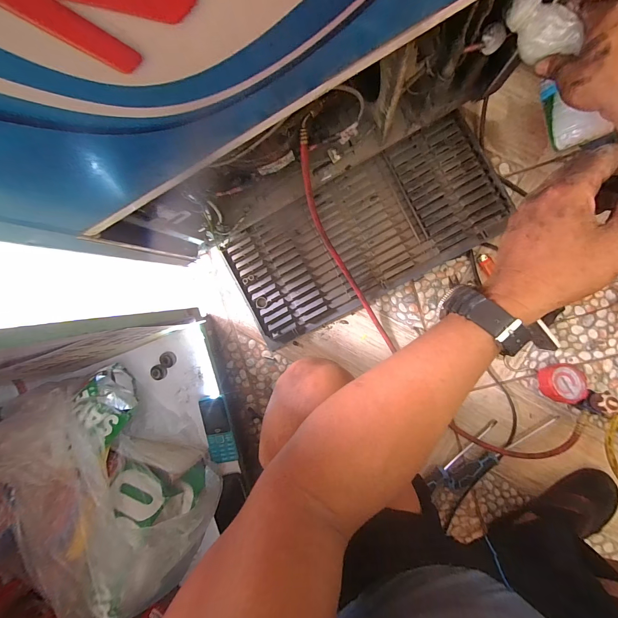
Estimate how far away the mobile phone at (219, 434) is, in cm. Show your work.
Edges: (211, 397), (225, 463)
True span parallel to the image plane ≈ 12.4 cm
Apparent span = √((225 − 211)² + (463 − 397)²) = 67 px
Focal length ≈ 300 px
Distance from the camera = focal length × true span / apparent span = 300 × 12.4 / 67 = 55.5 cm
